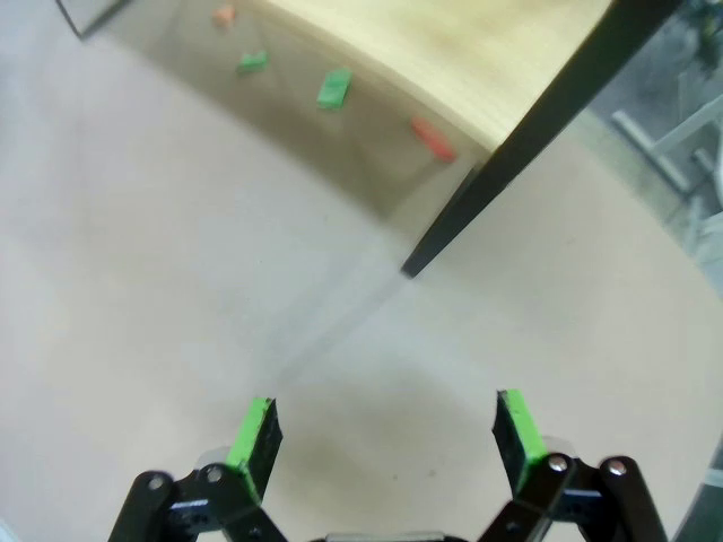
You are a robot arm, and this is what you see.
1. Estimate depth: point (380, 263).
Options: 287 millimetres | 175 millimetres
287 millimetres
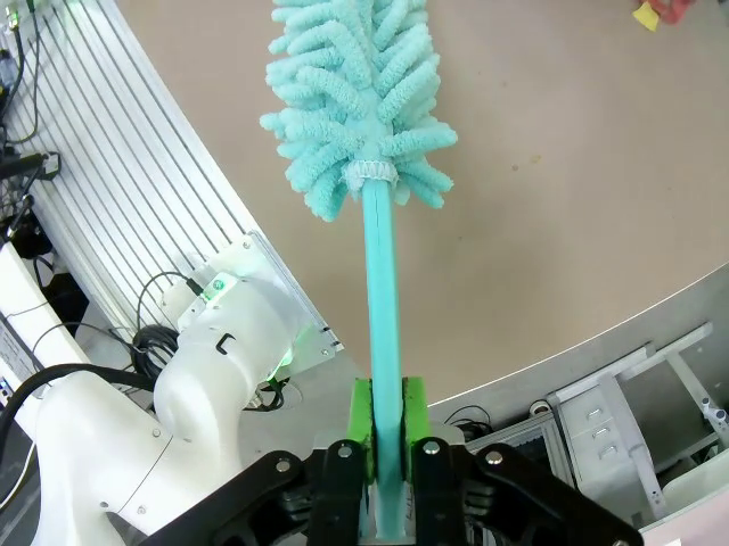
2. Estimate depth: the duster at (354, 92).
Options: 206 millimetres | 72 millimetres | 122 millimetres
122 millimetres
